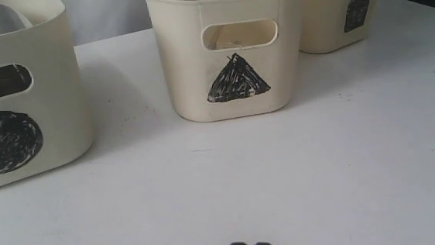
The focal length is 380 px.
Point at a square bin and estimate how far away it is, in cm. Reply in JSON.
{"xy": [336, 23], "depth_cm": 58.9}
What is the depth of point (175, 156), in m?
0.41
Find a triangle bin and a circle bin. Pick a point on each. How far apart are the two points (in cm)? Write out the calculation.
Triangle bin: pixel (227, 59), depth: about 41.1 cm
Circle bin: pixel (28, 115), depth: about 34.8 cm
Difference in the image plane: about 18.9 cm
Depth difference = 41.1 - 34.8 = 6.3 cm
Distance = sqrt(difference in the image plane^2 + depth difference^2) = sqrt(18.9^2 + 6.3^2) = 19.9 cm
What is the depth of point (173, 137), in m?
0.45
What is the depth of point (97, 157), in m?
0.42
